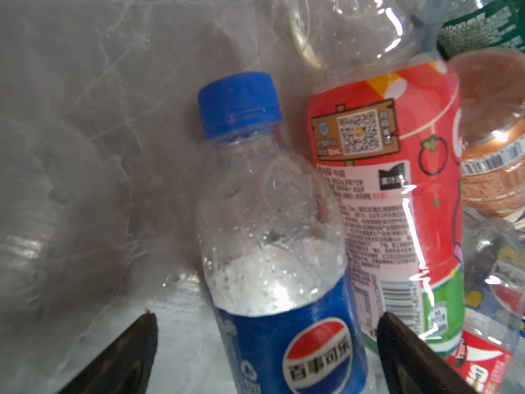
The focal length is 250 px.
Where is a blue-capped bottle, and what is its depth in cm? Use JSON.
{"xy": [271, 232], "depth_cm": 8.0}
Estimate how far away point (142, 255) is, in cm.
10.9
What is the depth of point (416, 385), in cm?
7.5
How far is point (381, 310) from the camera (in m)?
0.112
